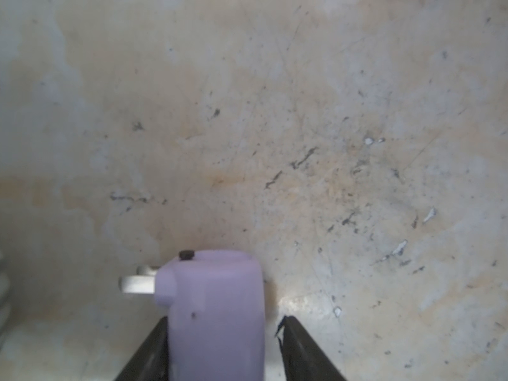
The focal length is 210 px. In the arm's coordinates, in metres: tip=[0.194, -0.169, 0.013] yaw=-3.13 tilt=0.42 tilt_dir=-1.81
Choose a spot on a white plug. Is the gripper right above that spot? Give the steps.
White plug: pixel (138, 284)
Where the gripper would land: (222, 322)
Error right in the image ≈ -0.037 m
Error up in the image ≈ 0.016 m
Image right, in the arm's axes = (cos(yaw), sin(yaw)) = (cos(-3.13), sin(-3.13)) = (-1.000, -0.012)
Image up, in the arm's axes = (-sin(yaw), cos(yaw)) = (0.012, -1.000)
Move = error right * image right + error up * image up = -0.037 * (-1.000, -0.012) + 0.016 * (0.012, -1.000) = (0.037, -0.016) m
Target = tip + move = (0.194, -0.169) + (0.037, -0.016) = (0.231, -0.185) m
Length of the move = sqrt(0.037^2 + (-0.016)^2) = 0.040 m
Lined up (within 0.02 m)? 0.040 >= 0.02, so no
